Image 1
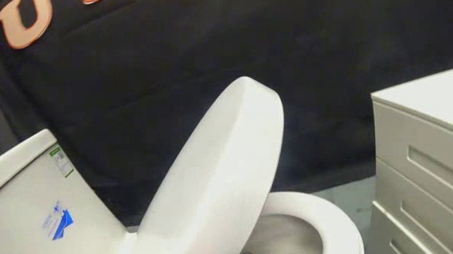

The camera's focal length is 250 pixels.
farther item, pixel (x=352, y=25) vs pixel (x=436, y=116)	Pixel (x=352, y=25)
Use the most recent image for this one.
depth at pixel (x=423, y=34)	0.799 metres
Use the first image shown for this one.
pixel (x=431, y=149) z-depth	0.265 metres
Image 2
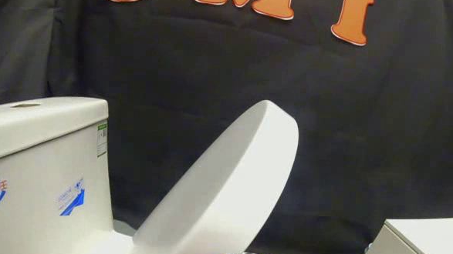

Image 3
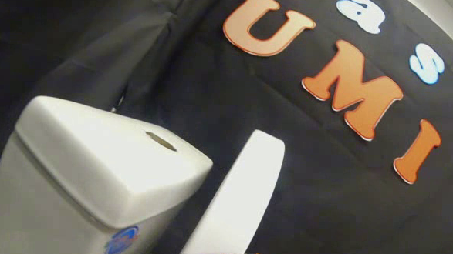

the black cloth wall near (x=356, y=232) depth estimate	0.969 metres
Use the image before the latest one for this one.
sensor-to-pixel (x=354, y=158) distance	1.099 metres
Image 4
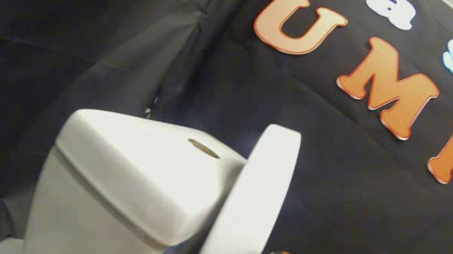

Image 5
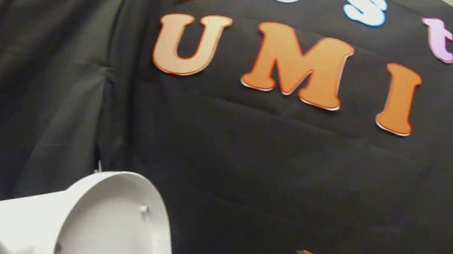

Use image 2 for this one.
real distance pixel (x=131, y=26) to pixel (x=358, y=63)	1.082 metres
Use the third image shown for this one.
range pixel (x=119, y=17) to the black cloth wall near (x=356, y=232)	1.640 metres
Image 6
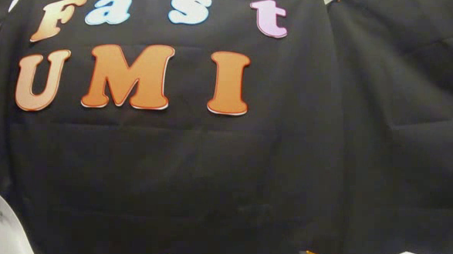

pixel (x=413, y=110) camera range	0.957 metres
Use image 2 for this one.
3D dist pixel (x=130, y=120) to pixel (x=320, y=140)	0.897 metres
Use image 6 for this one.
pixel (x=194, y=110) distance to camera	1.181 metres
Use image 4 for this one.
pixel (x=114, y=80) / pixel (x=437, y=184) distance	1.656 metres
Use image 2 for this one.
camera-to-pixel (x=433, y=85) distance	1.002 metres
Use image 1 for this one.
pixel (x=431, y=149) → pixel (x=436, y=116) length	0.063 metres
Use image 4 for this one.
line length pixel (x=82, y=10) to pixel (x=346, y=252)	1.689 metres
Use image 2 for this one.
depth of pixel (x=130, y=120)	1.126 metres
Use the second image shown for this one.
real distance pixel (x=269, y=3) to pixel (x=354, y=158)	0.930 metres
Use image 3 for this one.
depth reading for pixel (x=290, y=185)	1.052 metres
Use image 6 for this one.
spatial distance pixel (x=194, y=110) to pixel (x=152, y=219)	0.630 metres
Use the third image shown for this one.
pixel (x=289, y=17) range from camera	1.151 metres
